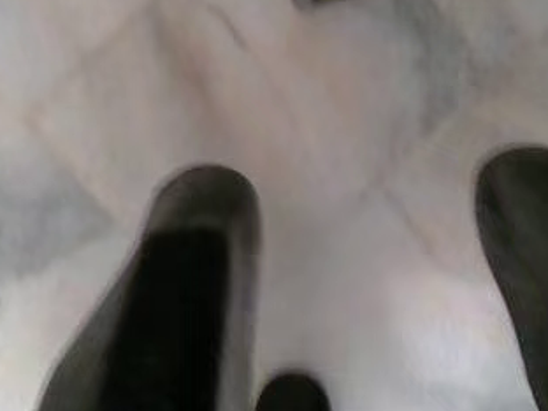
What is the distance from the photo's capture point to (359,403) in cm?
62.2

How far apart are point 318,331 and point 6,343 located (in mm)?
289

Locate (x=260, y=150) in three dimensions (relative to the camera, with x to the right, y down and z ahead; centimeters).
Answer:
(-1.2, -5.1, 65.5)

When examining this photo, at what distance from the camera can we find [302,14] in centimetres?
66.0

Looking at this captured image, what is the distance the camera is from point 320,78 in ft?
2.145

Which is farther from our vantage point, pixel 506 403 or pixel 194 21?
pixel 194 21

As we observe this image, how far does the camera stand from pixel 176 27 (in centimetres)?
67.6

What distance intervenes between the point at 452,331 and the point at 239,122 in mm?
266

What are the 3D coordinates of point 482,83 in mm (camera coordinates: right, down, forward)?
(188, -110, 632)

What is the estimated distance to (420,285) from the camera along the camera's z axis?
0.623 meters

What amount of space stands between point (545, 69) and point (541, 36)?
31 millimetres

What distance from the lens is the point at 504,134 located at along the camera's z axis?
2.053ft

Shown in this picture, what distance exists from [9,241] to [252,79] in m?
0.274

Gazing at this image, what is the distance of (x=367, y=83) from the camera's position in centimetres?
64.7

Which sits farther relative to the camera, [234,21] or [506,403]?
[234,21]

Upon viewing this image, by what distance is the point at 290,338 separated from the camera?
63.4cm

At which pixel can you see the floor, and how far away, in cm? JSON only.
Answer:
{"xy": [255, 64], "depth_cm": 66.3}
